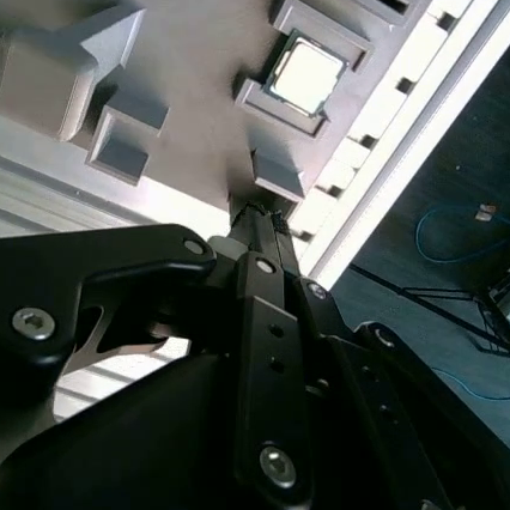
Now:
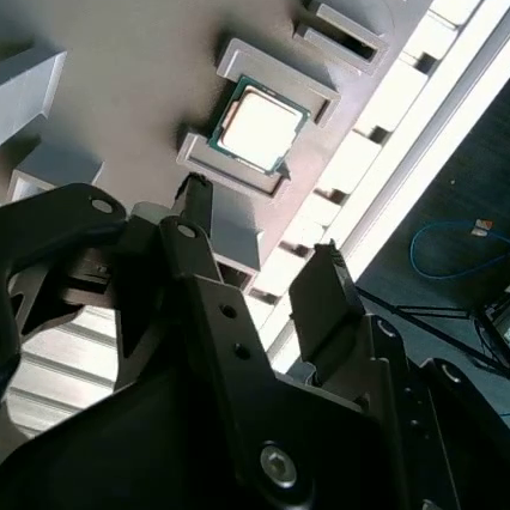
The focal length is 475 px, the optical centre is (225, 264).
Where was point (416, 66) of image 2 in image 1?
[437, 24]
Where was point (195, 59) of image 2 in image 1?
[254, 15]
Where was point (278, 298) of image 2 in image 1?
[312, 236]
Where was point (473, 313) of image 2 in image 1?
[477, 295]
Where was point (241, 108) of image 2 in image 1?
[292, 57]
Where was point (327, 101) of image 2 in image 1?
[364, 51]
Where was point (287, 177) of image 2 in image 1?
[328, 120]
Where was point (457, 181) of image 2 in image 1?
[462, 166]
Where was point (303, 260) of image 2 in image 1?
[335, 200]
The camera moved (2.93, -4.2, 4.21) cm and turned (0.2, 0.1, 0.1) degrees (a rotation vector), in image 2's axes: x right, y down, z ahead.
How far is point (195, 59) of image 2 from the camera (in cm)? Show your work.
Match in image 1: (254, 15)
Lens distortion: small
Corrected for the turn = (254, 15) rotated by (-0.2, -0.1, -0.1) degrees = (253, 17)
Parallax in x = 253 - 195 = 58 px
Pixels from centre = 253 - 225 = 28 px
Depth = (focal length × move right - pixels from centre × move ahead) / parallax = (475 × 2.93 - 28 × 4.21) / 58 = (1391.75 - 117.88) / 58 = 1273.87 / 58 = 22.0 cm
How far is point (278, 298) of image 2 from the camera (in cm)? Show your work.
Match in image 1: (312, 236)
Lens distortion: small
Corrected for the turn = (312, 236) rotated by (-0.2, -0.1, -0.1) degrees = (311, 238)
Parallax in y = 238 - 298 = -60 px
Pixels from centre = 238 - 264 = -26 px
Depth = (focal length × move down - pixels from centre × move ahead) / parallax = (475 × (-4.2) - (-26) × 4.21) / (-60) = (-1995 - (-109.46)) / (-60) = -1885.54 / (-60) = 31.4 cm
